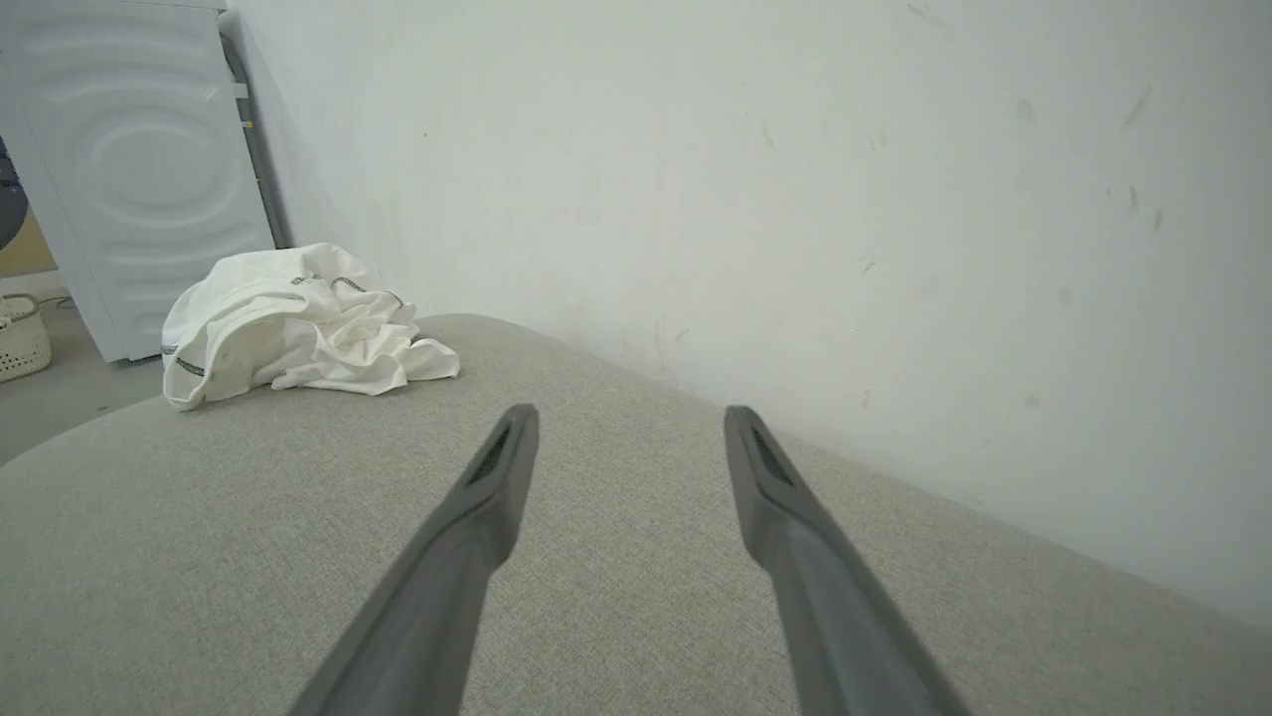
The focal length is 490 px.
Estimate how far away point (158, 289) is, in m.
1.286
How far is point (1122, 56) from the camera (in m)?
0.290
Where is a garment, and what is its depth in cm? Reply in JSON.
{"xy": [293, 323], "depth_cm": 39.6}
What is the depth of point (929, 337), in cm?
42.2
